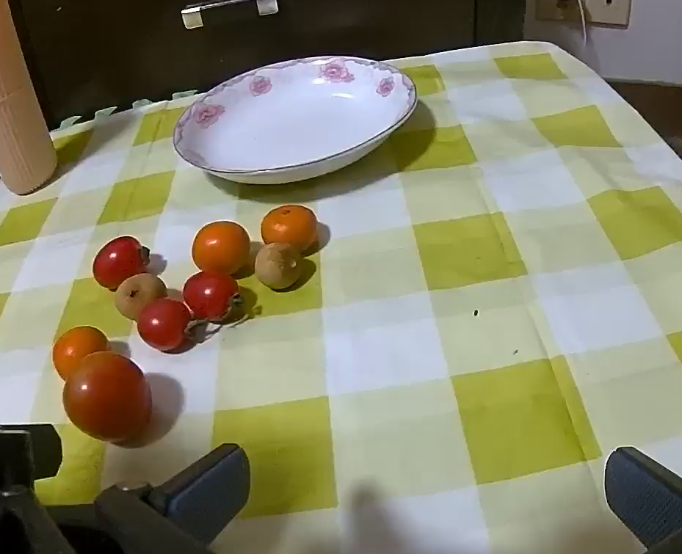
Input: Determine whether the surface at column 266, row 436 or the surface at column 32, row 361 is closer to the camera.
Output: the surface at column 266, row 436
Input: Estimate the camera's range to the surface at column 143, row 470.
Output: 234 millimetres
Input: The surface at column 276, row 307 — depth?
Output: 300 millimetres
